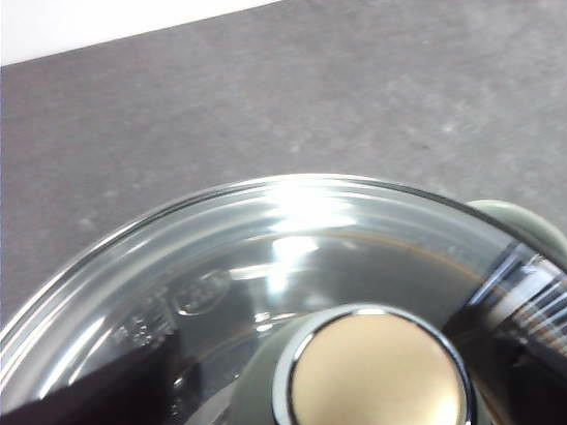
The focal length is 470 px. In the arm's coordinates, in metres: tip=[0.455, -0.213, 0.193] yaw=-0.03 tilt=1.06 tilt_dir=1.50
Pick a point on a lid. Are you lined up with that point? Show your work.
Lid: pixel (182, 293)
Where the gripper would land, going straight down: (338, 342)
Offset right in the image ≈ -0.061 m
Offset up in the image ≈ 0.046 m
Image right, in the arm's axes = (cos(yaw), sin(yaw)) = (cos(-0.03), sin(-0.03)) = (1.000, -0.030)
Image up, in the arm's axes = (-sin(yaw), cos(yaw)) = (0.030, 1.000)
Move = offset right * image right + offset up * image up = -0.061 * (1.000, -0.030) + 0.046 * (0.030, 1.000) = (-0.060, 0.048) m
New position = tip + move = (0.455, -0.213) + (-0.060, 0.048) = (0.395, -0.165) m
Distance to move = sqrt((-0.060)^2 + 0.048^2) = 0.077 m
Lined up (within 0.02 m)? 0.077 >= 0.02, so no
